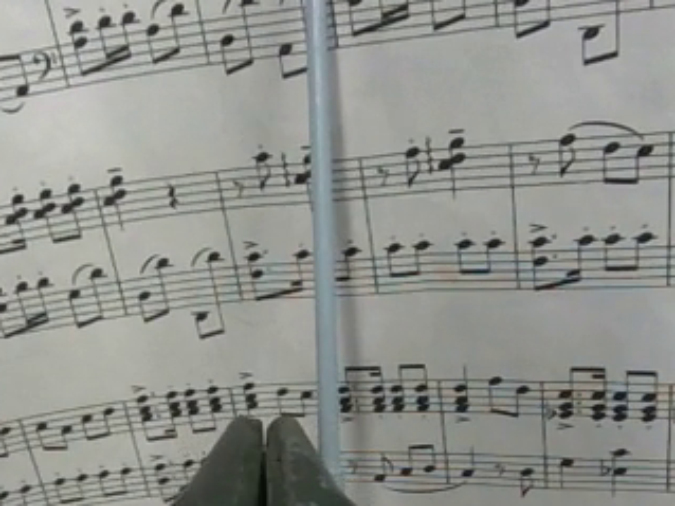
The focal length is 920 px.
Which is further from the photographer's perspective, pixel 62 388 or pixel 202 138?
pixel 62 388

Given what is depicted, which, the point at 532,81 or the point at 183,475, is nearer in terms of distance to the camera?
the point at 532,81

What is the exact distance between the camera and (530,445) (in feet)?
0.527

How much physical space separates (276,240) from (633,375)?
0.206ft

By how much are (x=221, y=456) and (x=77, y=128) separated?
65mm

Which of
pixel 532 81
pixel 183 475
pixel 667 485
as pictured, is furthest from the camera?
pixel 183 475

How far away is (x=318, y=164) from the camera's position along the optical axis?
14.7 cm

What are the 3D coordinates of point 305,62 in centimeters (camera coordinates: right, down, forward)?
(-0.5, -2.9, 14.3)

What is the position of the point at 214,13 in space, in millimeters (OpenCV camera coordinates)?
(-19, -36, 142)

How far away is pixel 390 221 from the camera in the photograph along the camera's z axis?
15.0 centimetres

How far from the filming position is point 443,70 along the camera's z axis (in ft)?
0.454

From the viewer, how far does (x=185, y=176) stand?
0.506 ft

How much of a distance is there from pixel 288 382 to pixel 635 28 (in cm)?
8.2

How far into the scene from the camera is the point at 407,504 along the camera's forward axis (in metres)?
0.171

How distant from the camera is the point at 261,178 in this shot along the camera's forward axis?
0.152m

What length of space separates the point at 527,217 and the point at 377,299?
29 mm

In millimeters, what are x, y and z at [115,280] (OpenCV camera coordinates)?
(-40, 5, 163)

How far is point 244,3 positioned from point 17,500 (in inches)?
4.31

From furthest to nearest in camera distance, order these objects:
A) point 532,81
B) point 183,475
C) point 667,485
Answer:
point 183,475 → point 667,485 → point 532,81

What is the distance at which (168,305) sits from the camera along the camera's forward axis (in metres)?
0.165

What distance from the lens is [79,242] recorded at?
161 mm

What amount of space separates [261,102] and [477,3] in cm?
3.6
